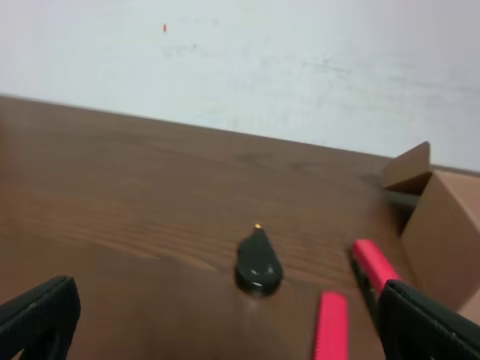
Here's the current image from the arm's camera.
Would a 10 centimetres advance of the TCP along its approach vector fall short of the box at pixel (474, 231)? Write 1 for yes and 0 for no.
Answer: 1
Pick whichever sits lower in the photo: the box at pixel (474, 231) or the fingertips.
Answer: In the photo, the fingertips appear lower than the box at pixel (474, 231).
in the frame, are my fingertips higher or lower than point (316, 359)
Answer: In the frame, the fingertips appear higher than point (316, 359).
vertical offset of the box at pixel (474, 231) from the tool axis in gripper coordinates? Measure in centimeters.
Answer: You'd move 8.6 centimetres down.
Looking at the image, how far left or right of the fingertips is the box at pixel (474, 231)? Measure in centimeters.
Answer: Something like 21.0 centimetres right.
